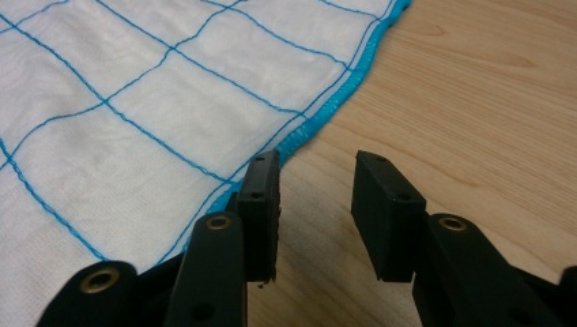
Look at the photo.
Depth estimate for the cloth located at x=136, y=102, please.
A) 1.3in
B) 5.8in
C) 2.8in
B
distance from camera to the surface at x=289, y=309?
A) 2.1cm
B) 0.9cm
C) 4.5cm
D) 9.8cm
D
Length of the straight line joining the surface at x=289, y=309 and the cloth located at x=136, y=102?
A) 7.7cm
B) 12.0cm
B
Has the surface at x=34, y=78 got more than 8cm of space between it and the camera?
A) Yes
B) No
A
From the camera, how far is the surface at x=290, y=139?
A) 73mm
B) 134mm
B
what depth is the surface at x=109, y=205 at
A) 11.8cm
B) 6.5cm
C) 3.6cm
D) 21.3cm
A
